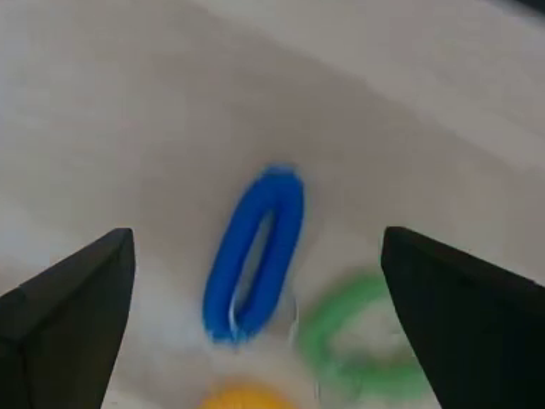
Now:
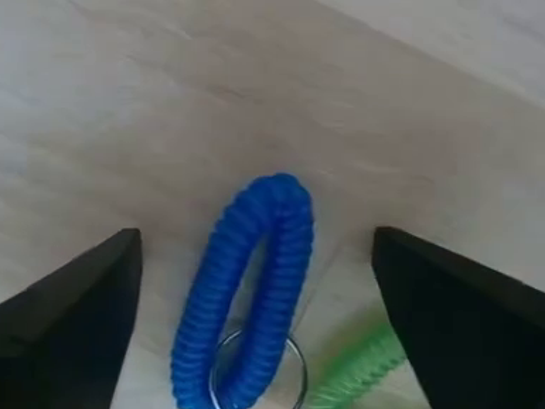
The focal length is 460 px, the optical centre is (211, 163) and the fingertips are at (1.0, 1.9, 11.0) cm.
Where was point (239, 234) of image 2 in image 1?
[252, 211]
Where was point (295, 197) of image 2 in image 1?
[292, 186]
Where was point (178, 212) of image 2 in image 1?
[205, 191]
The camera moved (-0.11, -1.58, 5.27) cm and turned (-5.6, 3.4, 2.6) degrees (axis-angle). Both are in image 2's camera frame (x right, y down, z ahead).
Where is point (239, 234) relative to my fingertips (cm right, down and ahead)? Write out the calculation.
Same point in image 1: (252, 211)
Lens distortion: small
Corrected for the turn = (252, 211) rotated by (5.6, -3.4, -2.6) degrees = (226, 165)
Disparity in y = 165 - 234 = -69 px
Pixels from centre = 165 - 163 = 2 px
Depth = (focal length · move down - pixels from centre · move ahead) / disparity = (460 · (-1.58) - 2 · 5.27) / (-69) = (-726.8 - 10.54) / (-69) = -737.34 / (-69) = 10.7 cm
Right of the camera = (x - centre x) · depth / focal length = (239 - 211) · 10.7 / 460 = 0.7 cm
Down from the camera = (y - centre y) · depth / focal length = (234 - 163) · 10.7 / 460 = 1.7 cm
Offset = (right, down, depth) - fingertips = (0.7, 1.7, 10.7) - (1.0, 1.9, 11.0) = (-0.3, -0.2, -0.3) cm
Is that point where the fingertips would close? yes
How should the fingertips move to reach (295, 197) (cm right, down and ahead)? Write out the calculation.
Same point in image 1: (292, 186)
Lens distortion: small
Corrected for the turn = (292, 186) rotated by (5.6, -3.4, -2.6) degrees = (264, 138)
Disparity in y = 138 - 197 = -59 px
Pixels from centre = 138 - 163 = -25 px
Depth = (focal length · move down - pixels from centre · move ahead) / disparity = (460 · (-1.58) - (-25) · 5.27) / (-59) = (-726.8 - (-131.75)) / (-59) = -595.05 / (-59) = 10.1 cm
Right of the camera = (x - centre x) · depth / focal length = (295 - 211) · 10.1 / 460 = 1.8 cm
Down from the camera = (y - centre y) · depth / focal length = (197 - 163) · 10.1 / 460 = 0.7 cm
Offset = (right, down, depth) - fingertips = (1.8, 0.7, 10.1) - (1.0, 1.9, 11.0) = (0.8, -1.2, -0.9) cm
Is that point where the fingertips would close? maybe
